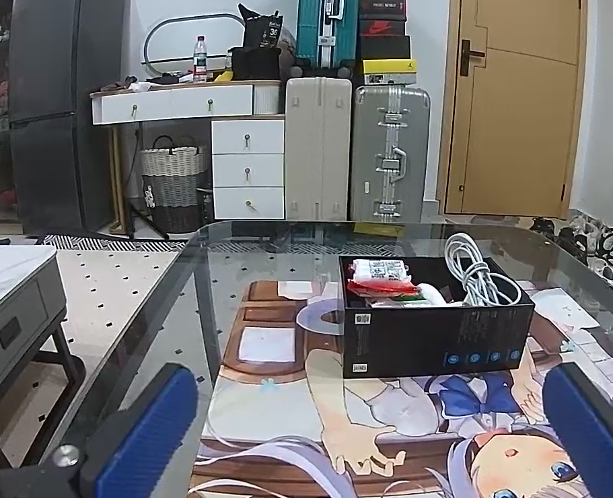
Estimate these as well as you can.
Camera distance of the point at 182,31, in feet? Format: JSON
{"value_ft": 6.6}

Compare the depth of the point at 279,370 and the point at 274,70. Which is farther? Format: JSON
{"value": "point at 274,70"}

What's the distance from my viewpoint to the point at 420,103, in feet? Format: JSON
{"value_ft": 5.6}

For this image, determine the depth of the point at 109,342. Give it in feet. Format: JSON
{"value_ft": 3.8}

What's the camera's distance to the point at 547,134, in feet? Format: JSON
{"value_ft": 7.1}

